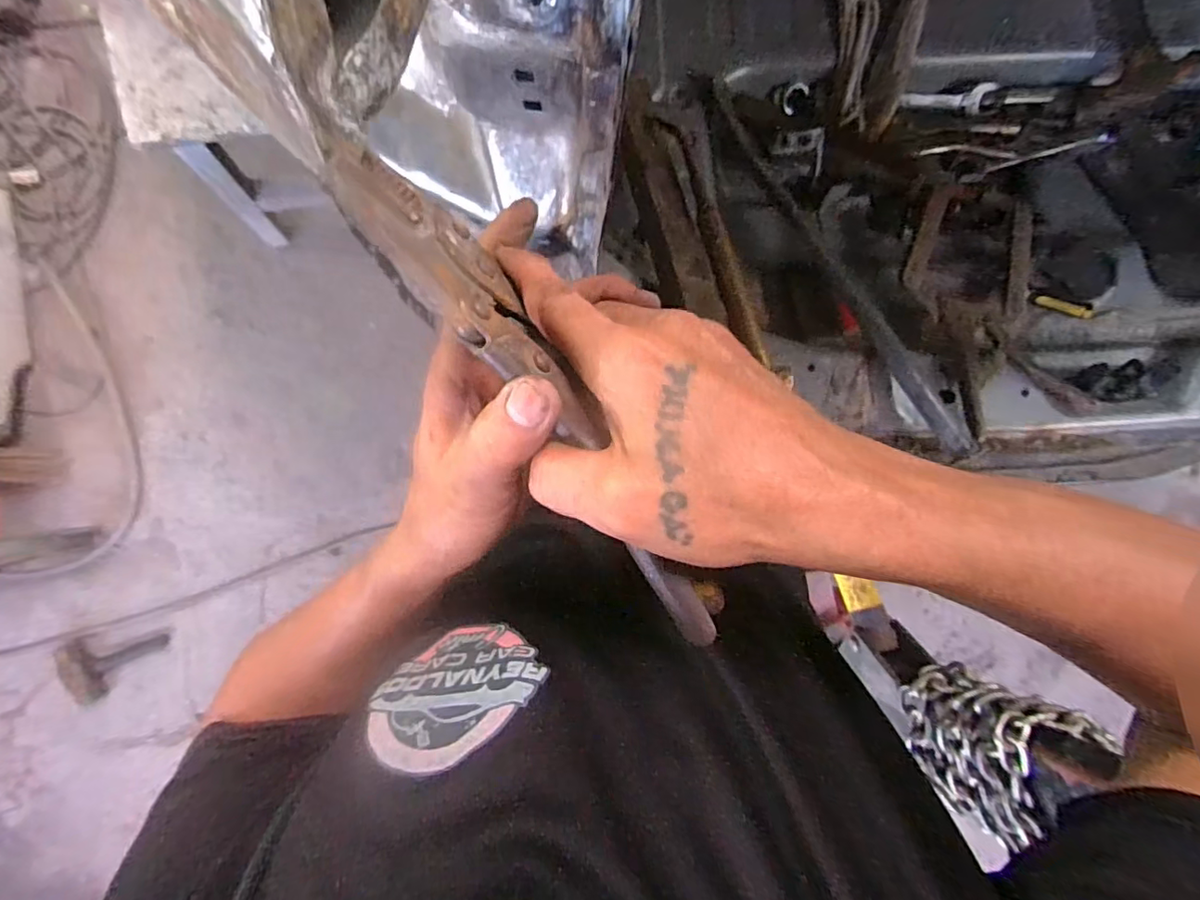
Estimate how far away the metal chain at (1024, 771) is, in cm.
72.2
